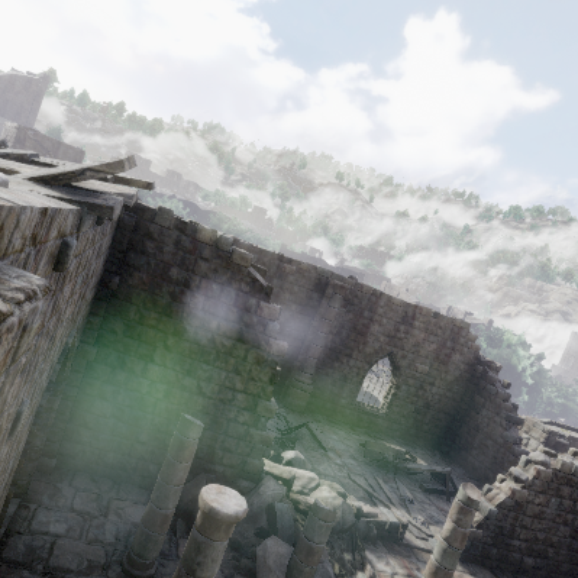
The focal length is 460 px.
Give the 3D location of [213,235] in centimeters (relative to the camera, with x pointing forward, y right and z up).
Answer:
(1146, -191, 135)

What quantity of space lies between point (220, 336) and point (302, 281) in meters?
10.8

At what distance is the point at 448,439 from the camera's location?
25.8 metres

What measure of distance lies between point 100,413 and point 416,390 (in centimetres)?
1774

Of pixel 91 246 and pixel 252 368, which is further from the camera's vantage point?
pixel 252 368

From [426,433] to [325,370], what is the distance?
6.90 metres

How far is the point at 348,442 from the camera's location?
70.7 ft

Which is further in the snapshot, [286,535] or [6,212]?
[286,535]

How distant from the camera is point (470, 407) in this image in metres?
25.6

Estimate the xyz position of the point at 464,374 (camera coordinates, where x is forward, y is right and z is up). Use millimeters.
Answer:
(25704, 9296, -4533)

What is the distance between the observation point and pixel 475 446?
79.7 feet

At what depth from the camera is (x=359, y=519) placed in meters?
14.0

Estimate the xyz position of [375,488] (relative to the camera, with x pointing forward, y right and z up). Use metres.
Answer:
(17.57, 3.12, -7.28)

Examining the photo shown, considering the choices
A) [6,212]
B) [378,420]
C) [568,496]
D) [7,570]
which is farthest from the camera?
[378,420]

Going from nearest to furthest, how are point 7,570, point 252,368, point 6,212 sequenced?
point 6,212
point 7,570
point 252,368

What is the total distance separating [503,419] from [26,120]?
3292 inches

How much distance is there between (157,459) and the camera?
12132 mm

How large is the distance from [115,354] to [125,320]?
0.87 metres

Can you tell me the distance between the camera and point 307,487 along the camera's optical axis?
45.1 feet

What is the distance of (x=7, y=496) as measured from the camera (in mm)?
7991

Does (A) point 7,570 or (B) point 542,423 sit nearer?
(A) point 7,570

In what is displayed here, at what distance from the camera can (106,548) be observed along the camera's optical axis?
32.0 feet

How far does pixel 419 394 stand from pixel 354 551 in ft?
43.7
